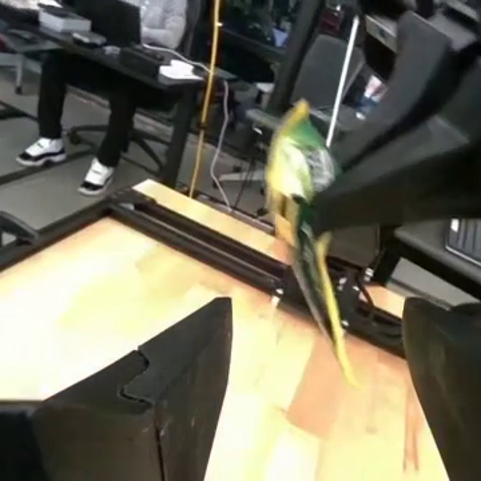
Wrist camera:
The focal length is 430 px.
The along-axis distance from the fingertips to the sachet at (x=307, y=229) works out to 0.04 metres.
